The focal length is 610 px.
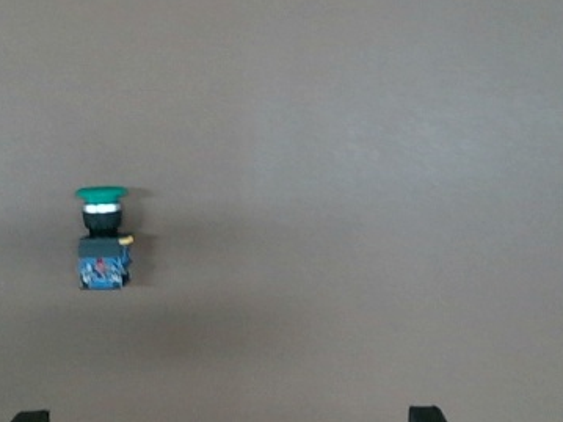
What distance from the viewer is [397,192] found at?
47.9cm

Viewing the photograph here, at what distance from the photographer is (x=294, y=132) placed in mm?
479

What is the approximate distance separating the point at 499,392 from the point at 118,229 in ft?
1.086

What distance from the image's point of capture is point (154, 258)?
0.489m

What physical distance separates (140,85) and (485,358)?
35.0 cm

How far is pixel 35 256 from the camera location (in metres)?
0.493

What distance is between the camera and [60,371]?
0.498 meters

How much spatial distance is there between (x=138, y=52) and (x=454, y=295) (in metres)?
0.316

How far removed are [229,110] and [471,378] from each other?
0.940ft

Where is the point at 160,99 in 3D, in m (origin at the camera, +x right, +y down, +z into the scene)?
(-0.097, -0.089, 0.482)

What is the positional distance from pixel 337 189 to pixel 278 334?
126mm

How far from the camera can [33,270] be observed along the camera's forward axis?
0.494m

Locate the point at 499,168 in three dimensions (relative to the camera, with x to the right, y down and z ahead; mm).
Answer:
(170, -33, 475)

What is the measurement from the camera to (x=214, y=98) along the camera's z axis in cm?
48.0

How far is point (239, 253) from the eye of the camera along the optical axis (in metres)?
0.487

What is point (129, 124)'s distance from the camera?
1.588ft

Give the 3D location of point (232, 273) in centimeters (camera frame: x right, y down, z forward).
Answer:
(-3.9, 5.0, 48.8)

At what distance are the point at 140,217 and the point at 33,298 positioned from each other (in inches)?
4.43
